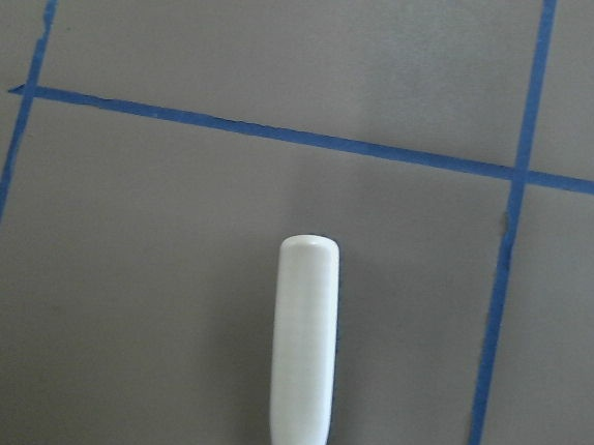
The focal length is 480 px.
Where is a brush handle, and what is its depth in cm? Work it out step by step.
Location: (306, 289)
Endpoints: (272, 364), (333, 367)
Size in the image = √((333 − 272)² + (367 − 364)²) = 61 px
Real size ≈ 4.2 cm
Distance = focal length × real size ÷ size in the image = 480 × 4.2 ÷ 61 = 33.0 cm
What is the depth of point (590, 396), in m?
0.340
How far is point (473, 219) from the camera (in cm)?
35.7
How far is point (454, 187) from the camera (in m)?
0.360
